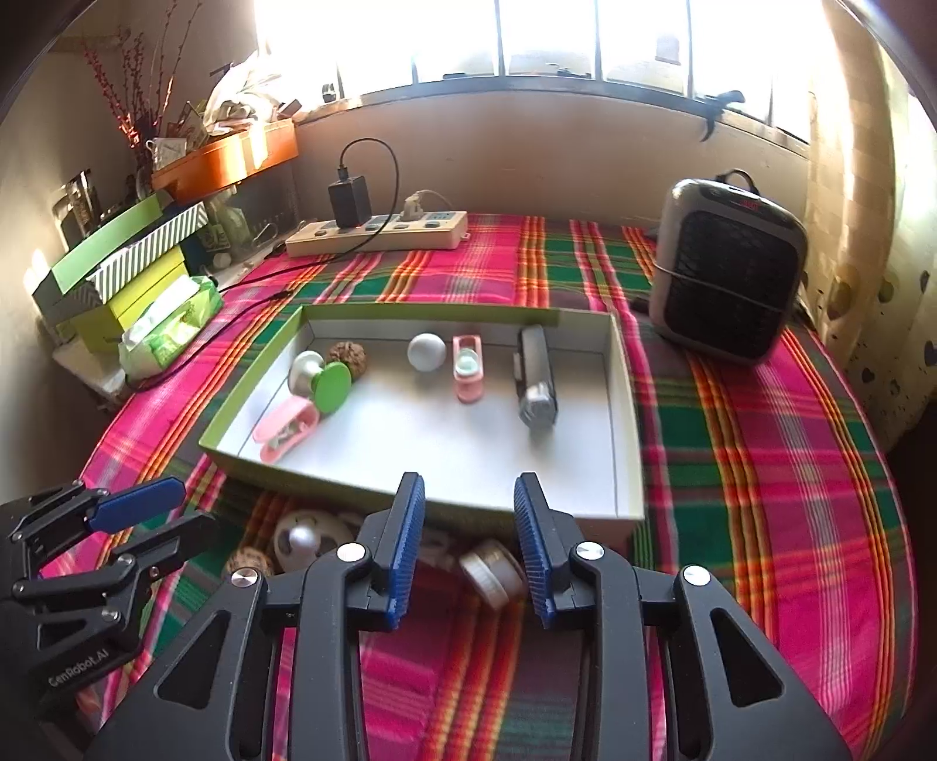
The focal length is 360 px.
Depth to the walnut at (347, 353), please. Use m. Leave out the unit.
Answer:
0.24
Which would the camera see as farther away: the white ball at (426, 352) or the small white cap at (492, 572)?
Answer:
white ball
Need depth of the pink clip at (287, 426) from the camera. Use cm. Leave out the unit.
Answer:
20
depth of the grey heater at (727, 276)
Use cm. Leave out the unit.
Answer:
19
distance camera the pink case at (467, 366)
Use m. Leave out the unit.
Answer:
0.22
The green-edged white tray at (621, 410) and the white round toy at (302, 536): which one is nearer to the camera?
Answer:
white round toy
